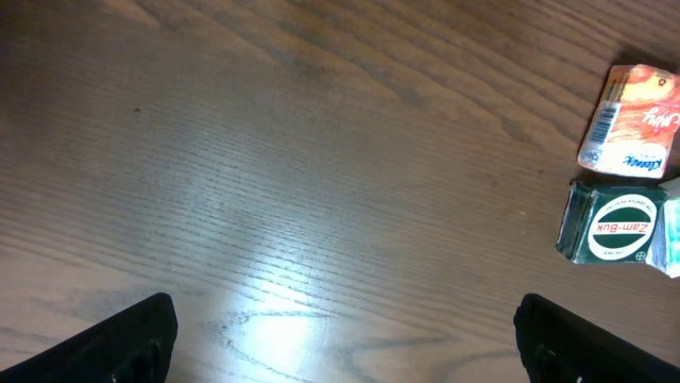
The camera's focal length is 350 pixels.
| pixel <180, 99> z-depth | 231 mm |
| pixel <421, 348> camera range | 313 mm |
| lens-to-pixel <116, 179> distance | 243 mm |
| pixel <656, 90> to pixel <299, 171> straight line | 248 mm |
